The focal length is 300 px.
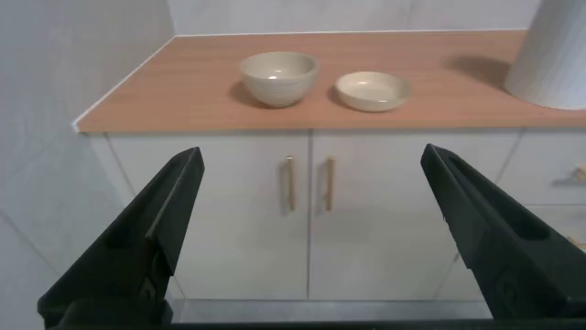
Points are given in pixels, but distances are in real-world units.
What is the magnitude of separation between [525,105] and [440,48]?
0.362 metres

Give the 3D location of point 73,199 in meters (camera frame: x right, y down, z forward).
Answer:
(-0.377, 0.054, 0.509)

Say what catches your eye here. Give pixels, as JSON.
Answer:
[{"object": "bowl", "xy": [278, 78]}]

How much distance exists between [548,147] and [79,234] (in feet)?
2.905

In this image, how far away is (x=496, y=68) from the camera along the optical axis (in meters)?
0.743

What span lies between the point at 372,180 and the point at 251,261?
43.7 centimetres

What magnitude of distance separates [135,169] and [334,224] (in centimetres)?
44.9

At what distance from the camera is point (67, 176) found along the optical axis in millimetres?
495

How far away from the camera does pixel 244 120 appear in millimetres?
512

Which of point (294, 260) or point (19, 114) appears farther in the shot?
point (294, 260)

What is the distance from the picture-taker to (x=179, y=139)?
54.0 cm

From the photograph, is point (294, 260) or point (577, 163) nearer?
point (577, 163)

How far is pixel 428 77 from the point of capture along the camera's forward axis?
693mm

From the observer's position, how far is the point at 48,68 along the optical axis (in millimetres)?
454

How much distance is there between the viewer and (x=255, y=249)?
2.625 feet

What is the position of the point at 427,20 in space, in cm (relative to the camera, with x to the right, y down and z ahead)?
(43.3, -47.1, 94.1)

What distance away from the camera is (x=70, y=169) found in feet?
1.643

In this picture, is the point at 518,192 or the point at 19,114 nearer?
the point at 19,114
